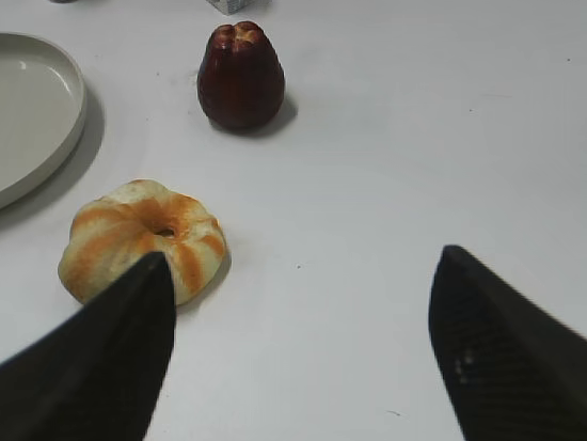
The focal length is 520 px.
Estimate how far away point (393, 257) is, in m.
0.371
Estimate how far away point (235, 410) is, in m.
0.312
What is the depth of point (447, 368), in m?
0.113
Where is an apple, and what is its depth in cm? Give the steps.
Location: (241, 83)
Opposite edges: (241, 21), (241, 130)
Span in the image = 130 - 21 = 109 px
Actual span ≈ 8.6 cm
Distance = focal length × actual span / span in the image = 520 × 8.6 / 109 = 41.0 cm
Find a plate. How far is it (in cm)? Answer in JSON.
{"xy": [26, 92], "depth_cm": 47.1}
